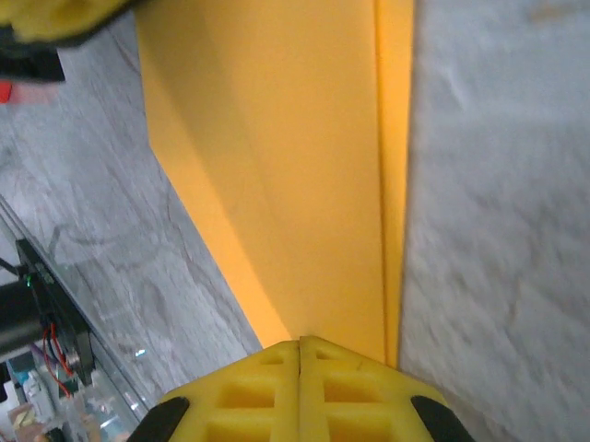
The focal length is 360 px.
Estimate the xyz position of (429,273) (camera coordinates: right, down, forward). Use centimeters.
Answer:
(2.4, 1.0, 6.6)

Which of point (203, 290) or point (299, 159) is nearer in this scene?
point (299, 159)

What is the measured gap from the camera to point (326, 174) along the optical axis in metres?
0.08

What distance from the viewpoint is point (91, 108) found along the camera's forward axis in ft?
0.54

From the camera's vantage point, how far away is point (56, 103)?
0.657 feet

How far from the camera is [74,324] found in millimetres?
291

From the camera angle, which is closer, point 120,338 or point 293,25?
point 293,25

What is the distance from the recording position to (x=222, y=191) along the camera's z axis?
4.15 inches

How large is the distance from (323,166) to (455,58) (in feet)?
0.10

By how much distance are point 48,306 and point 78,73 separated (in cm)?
25.8

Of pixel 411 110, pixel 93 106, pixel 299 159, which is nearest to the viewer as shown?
pixel 411 110

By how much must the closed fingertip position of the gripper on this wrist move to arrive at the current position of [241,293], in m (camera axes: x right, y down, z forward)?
(-0.018, -0.013, 0.019)

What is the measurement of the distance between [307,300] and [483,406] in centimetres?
4.3

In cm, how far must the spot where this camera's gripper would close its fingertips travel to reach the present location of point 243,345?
3.3

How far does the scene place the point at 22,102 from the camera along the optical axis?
10.10 inches

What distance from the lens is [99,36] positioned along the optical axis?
14.0 cm

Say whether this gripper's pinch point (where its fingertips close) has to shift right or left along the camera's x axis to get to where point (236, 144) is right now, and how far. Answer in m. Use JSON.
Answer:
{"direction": "left", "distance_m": 0.017}

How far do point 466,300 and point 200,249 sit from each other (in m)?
0.09

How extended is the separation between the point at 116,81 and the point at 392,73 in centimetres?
12.0

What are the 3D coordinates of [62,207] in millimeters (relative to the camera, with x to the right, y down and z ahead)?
(-165, -10, 251)

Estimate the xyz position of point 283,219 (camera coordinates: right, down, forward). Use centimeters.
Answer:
(-0.3, 0.0, 8.9)

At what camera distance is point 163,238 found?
5.64 inches

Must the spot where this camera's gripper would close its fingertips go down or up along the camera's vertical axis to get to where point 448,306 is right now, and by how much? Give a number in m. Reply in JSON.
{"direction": "up", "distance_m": 0.020}

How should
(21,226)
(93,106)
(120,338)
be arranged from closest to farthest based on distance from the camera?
(93,106)
(120,338)
(21,226)

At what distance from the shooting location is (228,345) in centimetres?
12.7

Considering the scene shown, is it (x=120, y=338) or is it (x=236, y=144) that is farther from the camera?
(x=120, y=338)

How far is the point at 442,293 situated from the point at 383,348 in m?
0.02
